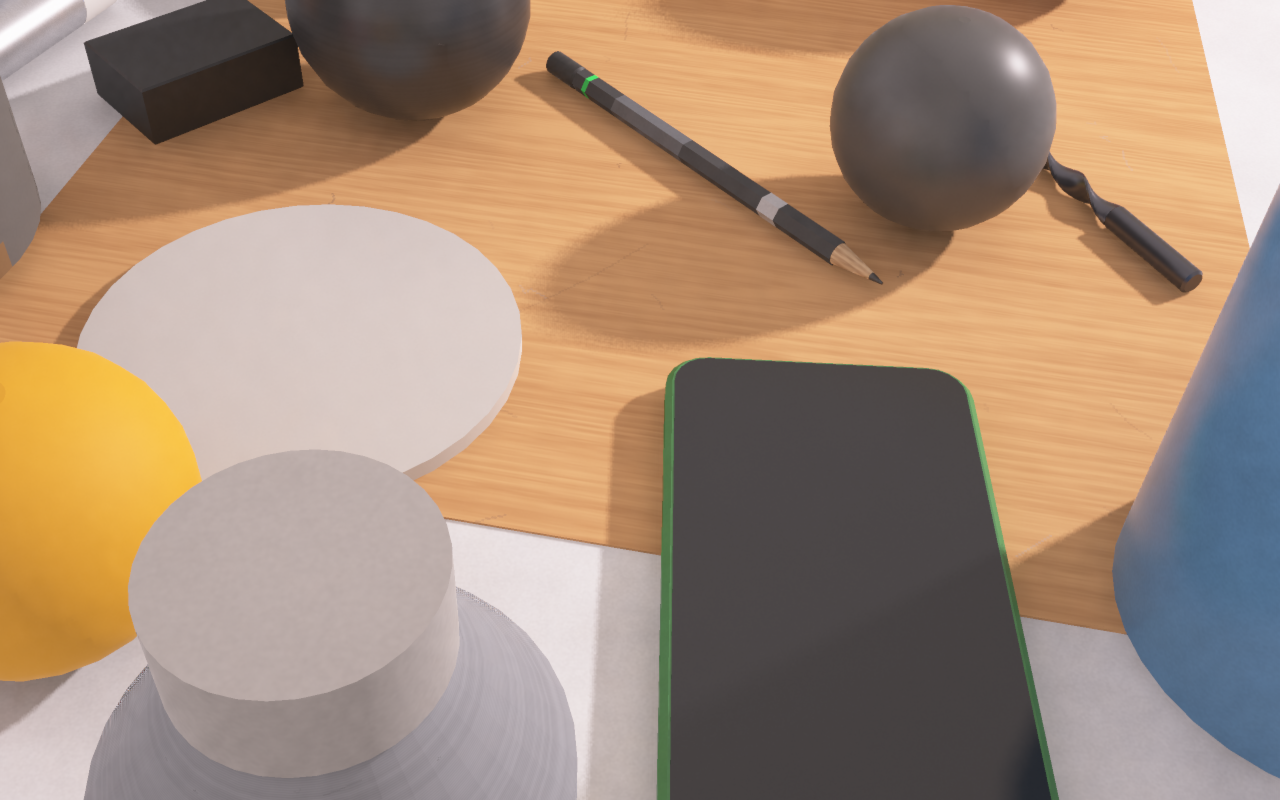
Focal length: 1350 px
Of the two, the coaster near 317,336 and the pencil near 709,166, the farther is the pencil.
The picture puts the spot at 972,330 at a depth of 13 inches.
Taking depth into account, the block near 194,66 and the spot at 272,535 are 11 inches apart.
